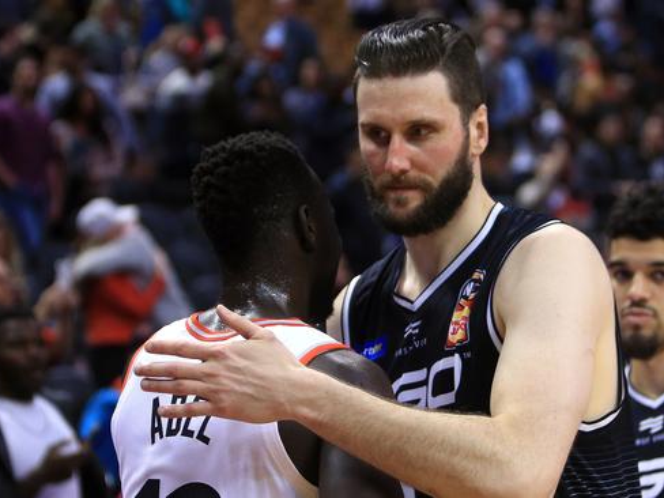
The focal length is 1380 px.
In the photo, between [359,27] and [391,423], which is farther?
[359,27]

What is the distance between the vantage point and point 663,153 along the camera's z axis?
16.0 m

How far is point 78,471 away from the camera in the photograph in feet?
23.8

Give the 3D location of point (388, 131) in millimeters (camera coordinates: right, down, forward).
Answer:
(148, -309, 3636)

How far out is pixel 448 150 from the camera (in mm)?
3626

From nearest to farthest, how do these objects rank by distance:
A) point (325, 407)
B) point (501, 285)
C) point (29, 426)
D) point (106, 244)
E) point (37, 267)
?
point (325, 407)
point (501, 285)
point (29, 426)
point (106, 244)
point (37, 267)

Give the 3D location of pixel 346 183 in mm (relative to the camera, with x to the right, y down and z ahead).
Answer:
(136, -629, 13188)

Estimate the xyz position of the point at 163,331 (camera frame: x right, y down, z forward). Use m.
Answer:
(-0.42, 0.20, 3.43)

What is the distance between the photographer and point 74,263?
11111 millimetres

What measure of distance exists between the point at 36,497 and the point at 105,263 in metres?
3.30

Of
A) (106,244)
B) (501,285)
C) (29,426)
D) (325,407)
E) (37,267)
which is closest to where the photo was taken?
(325,407)

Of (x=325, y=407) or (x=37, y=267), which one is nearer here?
(x=325, y=407)

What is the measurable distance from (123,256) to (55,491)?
3241mm

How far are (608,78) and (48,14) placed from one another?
25.1ft

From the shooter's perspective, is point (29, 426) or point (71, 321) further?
point (71, 321)

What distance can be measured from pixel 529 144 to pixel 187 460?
1314cm

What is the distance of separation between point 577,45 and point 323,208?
16.5 m

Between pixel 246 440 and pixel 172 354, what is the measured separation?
11.1 inches

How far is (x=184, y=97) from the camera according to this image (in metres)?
14.4

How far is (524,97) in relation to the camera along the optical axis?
56.5 feet

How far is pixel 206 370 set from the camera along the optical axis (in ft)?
9.79

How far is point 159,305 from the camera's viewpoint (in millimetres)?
10333

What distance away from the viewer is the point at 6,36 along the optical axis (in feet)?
52.9
